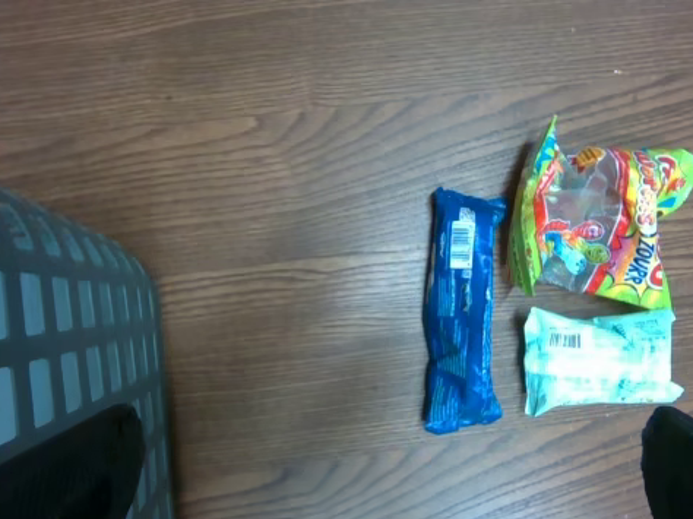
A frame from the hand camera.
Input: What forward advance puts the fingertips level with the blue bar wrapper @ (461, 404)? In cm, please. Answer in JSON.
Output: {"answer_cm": 20}
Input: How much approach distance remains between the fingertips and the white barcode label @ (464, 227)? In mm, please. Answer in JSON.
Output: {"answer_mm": 267}
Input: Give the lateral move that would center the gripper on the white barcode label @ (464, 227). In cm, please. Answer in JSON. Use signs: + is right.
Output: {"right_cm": 6}
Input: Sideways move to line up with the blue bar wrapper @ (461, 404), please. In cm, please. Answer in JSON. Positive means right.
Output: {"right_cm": 6}
